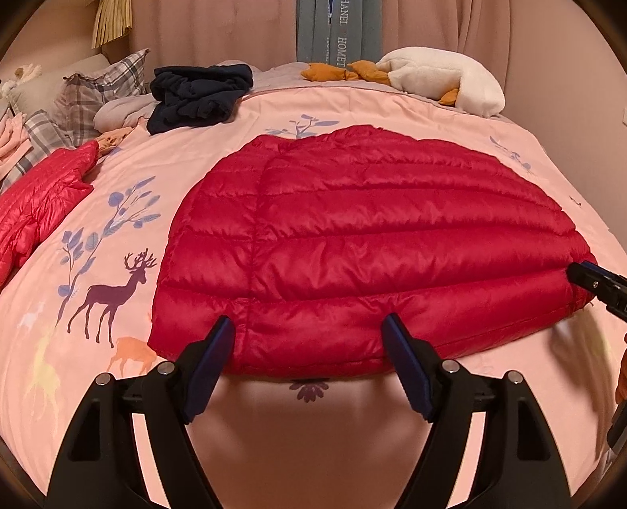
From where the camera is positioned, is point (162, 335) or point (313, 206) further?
point (313, 206)

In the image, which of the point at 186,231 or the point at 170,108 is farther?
the point at 170,108

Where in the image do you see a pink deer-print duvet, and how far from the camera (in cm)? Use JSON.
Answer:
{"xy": [113, 187], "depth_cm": 33.1}

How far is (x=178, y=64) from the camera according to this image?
921 mm

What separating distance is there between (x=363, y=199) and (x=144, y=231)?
0.822ft

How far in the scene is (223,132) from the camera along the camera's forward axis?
481 millimetres

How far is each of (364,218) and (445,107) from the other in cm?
74.0

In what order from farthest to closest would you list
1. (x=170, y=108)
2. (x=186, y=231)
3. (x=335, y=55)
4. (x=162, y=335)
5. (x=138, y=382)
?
(x=335, y=55) > (x=170, y=108) > (x=186, y=231) > (x=162, y=335) > (x=138, y=382)

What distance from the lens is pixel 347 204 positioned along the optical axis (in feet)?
0.46

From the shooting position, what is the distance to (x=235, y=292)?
120 mm

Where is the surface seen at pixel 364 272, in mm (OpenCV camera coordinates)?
(25, 9, 119)

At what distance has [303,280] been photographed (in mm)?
120

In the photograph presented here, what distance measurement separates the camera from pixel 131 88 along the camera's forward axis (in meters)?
0.69

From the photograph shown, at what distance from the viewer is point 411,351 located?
84 mm

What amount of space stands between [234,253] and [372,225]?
77 mm

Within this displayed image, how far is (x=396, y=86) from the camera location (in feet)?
2.12

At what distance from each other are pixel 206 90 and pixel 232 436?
67.9cm

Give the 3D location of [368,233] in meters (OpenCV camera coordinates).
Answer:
(0.030, -0.012, 0.132)
